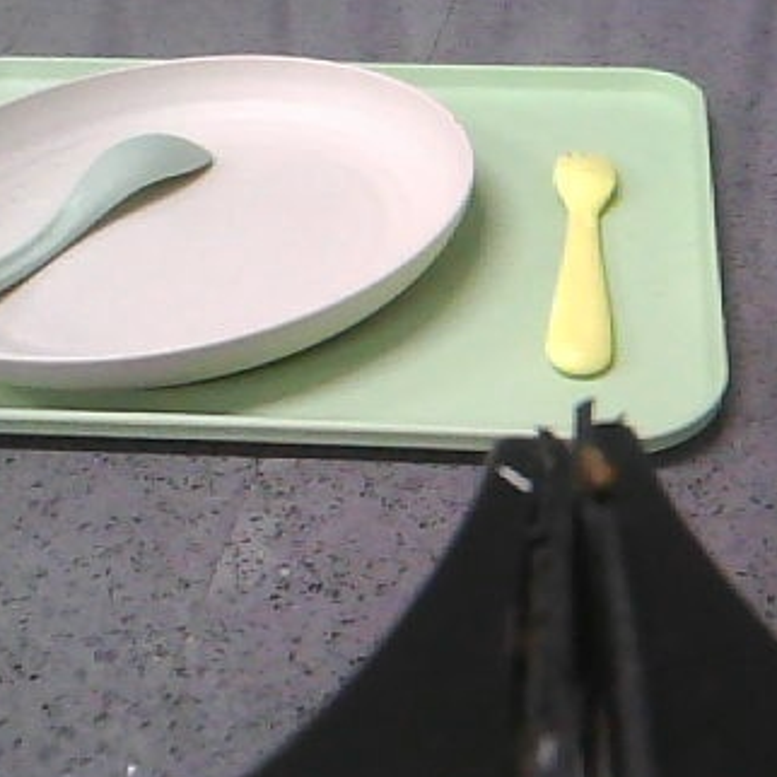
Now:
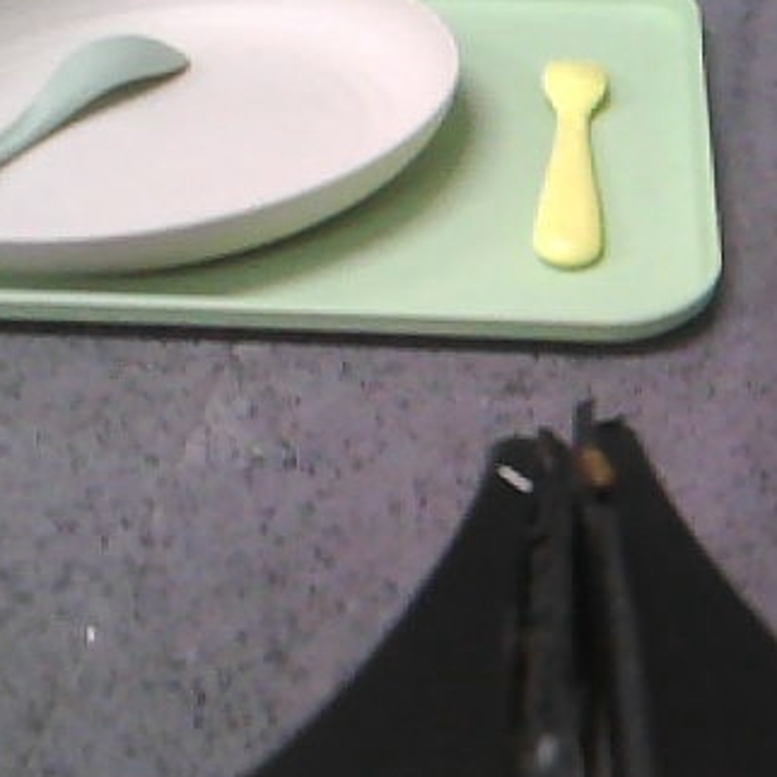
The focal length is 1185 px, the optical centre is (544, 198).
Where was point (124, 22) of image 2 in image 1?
[150, 120]
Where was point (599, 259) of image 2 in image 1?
[610, 367]
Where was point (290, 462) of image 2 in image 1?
[316, 586]
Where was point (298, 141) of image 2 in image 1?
[318, 242]
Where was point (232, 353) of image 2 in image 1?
[258, 469]
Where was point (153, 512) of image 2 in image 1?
[186, 640]
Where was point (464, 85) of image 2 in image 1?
[479, 182]
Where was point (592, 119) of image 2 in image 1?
[602, 216]
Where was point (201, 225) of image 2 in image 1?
[228, 347]
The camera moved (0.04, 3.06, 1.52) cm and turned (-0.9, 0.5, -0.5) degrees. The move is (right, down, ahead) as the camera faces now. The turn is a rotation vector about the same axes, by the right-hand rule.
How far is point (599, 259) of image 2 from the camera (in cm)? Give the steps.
In image 1: (610, 367)
Lens distortion: small
Corrected for the turn = (610, 367) rotated by (0.9, -0.5, 0.5) degrees = (598, 349)
Disparity in y = 349 − 259 = 90 px
Pixels from centre = 349 − 198 = 151 px
Depth = (focal length × move down − pixels from centre × move ahead) ÷ disparity = (1185 × 3.06 − 151 × 1.52) ÷ 90 = (3626.1 − 229.52) ÷ 90 = 3396.58 ÷ 90 = 37.7 cm
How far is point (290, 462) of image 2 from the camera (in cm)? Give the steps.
In image 1: (316, 586)
Lens distortion: small
Corrected for the turn = (316, 586) rotated by (0.9, -0.5, 0.5) degrees = (303, 564)
Disparity in y = 564 − 462 = 102 px
Pixels from centre = 564 − 198 = 366 px
Depth = (focal length × move down − pixels from centre × move ahead) ÷ disparity = (1185 × 3.06 − 366 × 1.52) ÷ 102 = (3626.1 − 556.32) ÷ 102 = 3069.78 ÷ 102 = 30.1 cm
